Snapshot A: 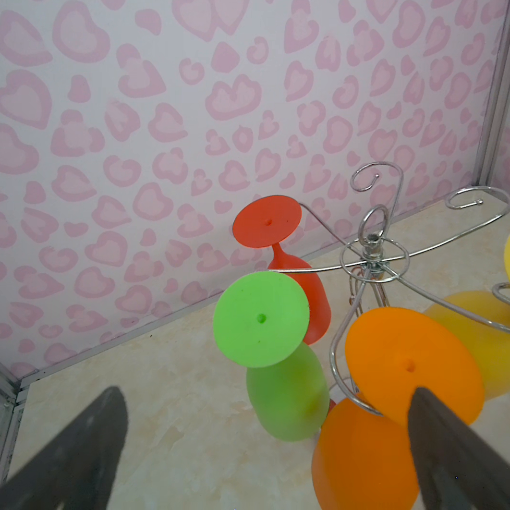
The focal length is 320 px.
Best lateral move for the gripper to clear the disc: left.
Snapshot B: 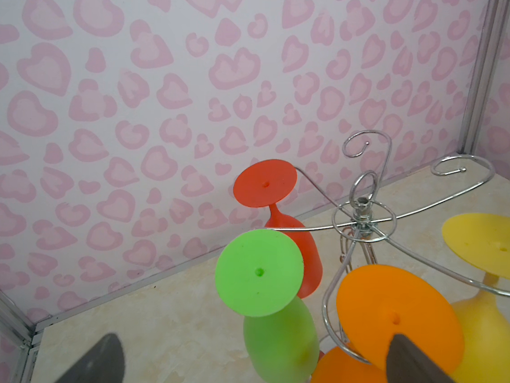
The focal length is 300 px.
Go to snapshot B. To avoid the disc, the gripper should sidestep left.
